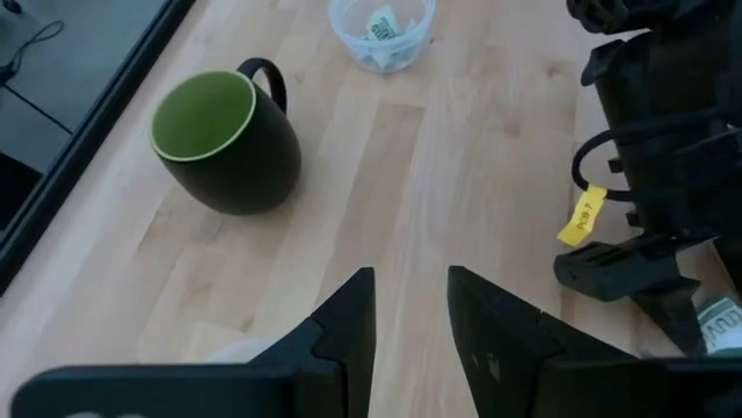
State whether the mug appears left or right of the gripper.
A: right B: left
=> B
